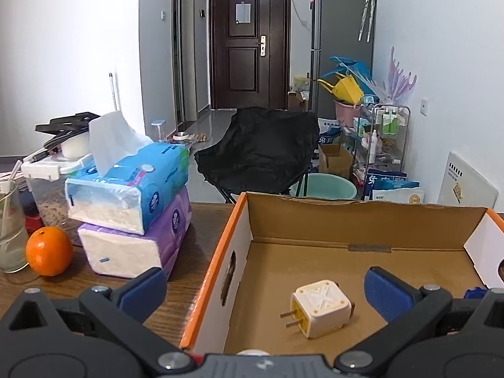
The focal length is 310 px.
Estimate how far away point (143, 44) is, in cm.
224.4
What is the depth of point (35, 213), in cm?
36.5
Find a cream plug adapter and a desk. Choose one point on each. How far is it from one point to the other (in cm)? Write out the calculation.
Cream plug adapter: pixel (321, 309), depth ≈ 25.1 cm
Desk: pixel (184, 248), depth ≈ 38.1 cm
Gap in the image plane ≈ 15.3 cm
Depth gap = 38.1 - 25.1 = 13.0 cm
Straight-line distance = √(gap in the image plane² + depth gap²) = √(15.3² + 13.0²) = 20.1 cm
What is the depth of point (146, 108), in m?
2.474
